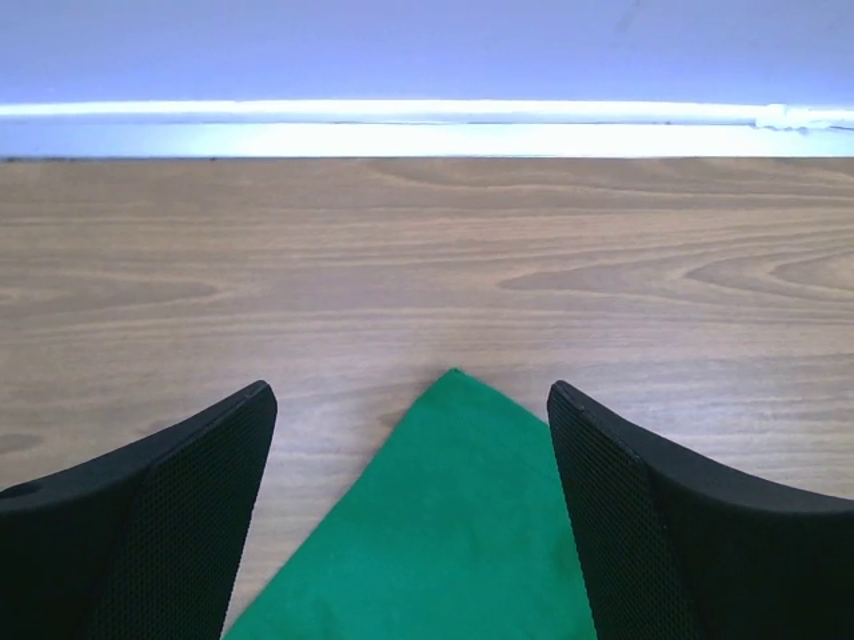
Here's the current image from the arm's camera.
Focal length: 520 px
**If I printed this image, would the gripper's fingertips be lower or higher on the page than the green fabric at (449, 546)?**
higher

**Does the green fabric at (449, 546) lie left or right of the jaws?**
right

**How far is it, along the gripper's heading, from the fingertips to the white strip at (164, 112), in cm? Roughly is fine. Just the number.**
18

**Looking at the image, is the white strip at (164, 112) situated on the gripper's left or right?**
left

